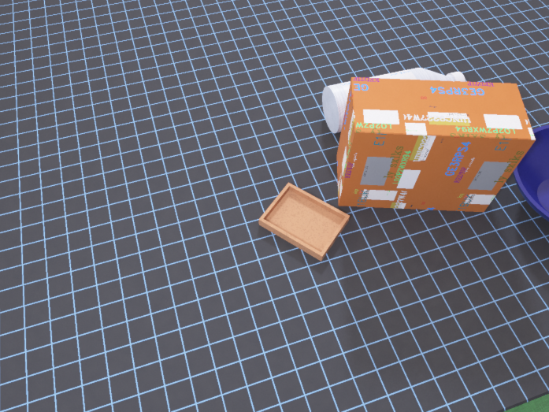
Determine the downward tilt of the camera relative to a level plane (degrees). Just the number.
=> 57
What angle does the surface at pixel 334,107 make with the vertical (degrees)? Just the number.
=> 2
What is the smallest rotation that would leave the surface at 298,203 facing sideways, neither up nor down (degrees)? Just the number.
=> 90
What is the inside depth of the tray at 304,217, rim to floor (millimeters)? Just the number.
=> 8
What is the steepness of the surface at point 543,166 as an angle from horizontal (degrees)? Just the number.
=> 39
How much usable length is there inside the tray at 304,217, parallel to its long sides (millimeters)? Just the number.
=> 76
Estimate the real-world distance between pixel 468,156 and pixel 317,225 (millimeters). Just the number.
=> 177
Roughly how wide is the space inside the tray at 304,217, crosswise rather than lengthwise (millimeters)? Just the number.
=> 55
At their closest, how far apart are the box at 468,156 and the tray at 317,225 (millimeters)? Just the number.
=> 11
